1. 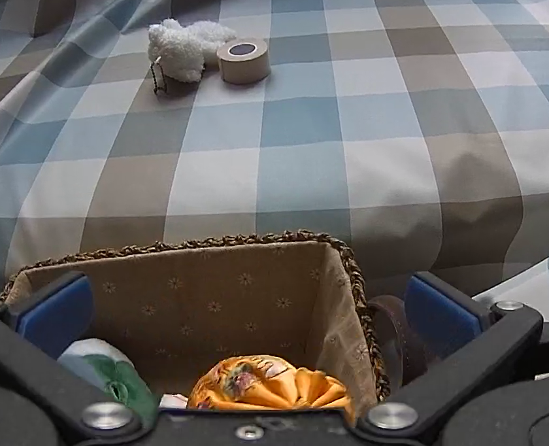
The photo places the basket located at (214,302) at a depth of three hundred twenty-two millimetres.
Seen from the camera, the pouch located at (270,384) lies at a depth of two hundred twenty-one millimetres.
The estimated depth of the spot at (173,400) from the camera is two hundred seventy-three millimetres.
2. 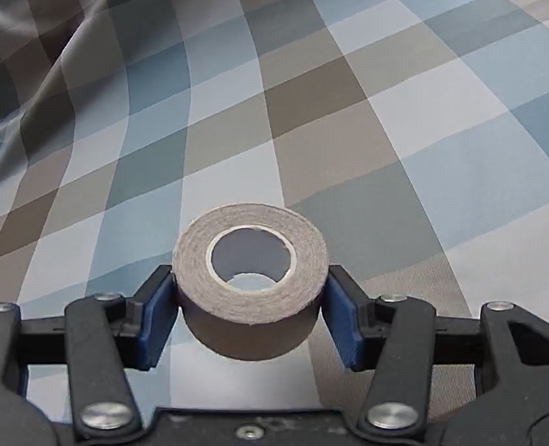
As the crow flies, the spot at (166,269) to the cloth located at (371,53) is two hundred thirty-two millimetres.
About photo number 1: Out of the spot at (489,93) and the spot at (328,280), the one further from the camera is the spot at (489,93).
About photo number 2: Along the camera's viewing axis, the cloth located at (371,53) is three hundred ten millimetres out.
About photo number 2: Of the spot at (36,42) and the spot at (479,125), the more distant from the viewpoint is the spot at (36,42).
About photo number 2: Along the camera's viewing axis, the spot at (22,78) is four hundred ninety-seven millimetres out.
